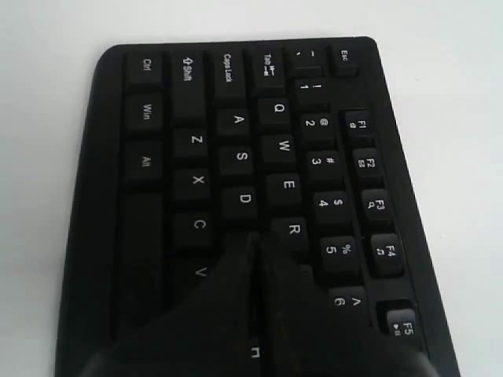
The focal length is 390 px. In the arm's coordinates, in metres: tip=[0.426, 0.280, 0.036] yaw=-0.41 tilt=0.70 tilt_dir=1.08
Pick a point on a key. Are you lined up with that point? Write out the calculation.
Key: pixel (187, 71)
Spot straight below the gripper: (248, 286)
Error right in the image ≈ -0.030 m
Error up in the image ≈ 0.096 m
Image right, in the arm's axes = (cos(yaw), sin(yaw)) = (cos(-0.41), sin(-0.41)) = (0.917, -0.399)
Image up, in the arm's axes = (-sin(yaw), cos(yaw)) = (0.399, 0.917)
Move = error right × image right + error up × image up = -0.030 × (0.917, -0.399) + 0.096 × (0.399, 0.917) = (0.011, 0.100) m
Target = tip + move = (0.426, 0.280) + (0.011, 0.100) = (0.437, 0.380) m
Distance to move = √(0.011² + 0.100²) = 0.101 m
Lined up (within 0.02 m)? 0.101 ≥ 0.02, so no
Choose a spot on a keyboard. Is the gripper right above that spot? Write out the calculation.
Keyboard: pixel (214, 140)
Spot straight below the gripper: (248, 286)
Error right in the image ≈ -0.016 m
Error up in the image ≈ 0.062 m
Image right, in the arm's axes = (cos(yaw), sin(yaw)) = (cos(-0.41), sin(-0.41)) = (0.917, -0.399)
Image up, in the arm's axes = (-sin(yaw), cos(yaw)) = (0.399, 0.917)
Move = error right × image right + error up × image up = -0.016 × (0.917, -0.399) + 0.062 × (0.399, 0.917) = (0.010, 0.063) m
Target = tip + move = (0.426, 0.280) + (0.010, 0.063) = (0.436, 0.343) m
Distance to move = √(0.010² + 0.063²) = 0.064 m
Lined up (within 0.02 m)? 0.064 ≥ 0.02, so no
